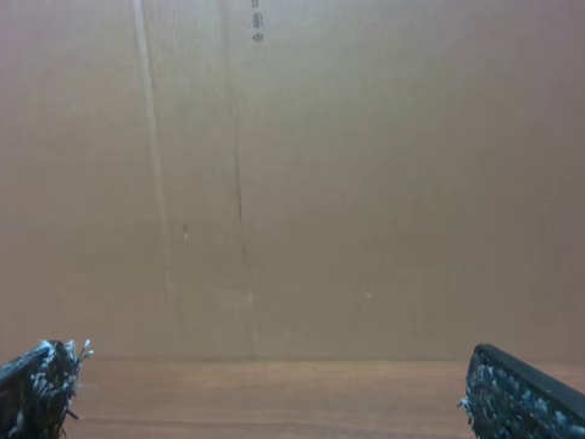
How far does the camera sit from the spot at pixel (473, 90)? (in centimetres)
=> That's 56.0 centimetres.
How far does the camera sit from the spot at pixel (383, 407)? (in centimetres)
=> That's 52.2 centimetres.
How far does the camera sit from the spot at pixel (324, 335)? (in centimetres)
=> That's 64.9 centimetres.
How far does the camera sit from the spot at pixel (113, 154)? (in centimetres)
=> That's 65.3 centimetres.
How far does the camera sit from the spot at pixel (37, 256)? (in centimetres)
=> That's 70.5 centimetres.
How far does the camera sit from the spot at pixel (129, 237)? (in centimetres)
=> That's 67.2 centimetres.
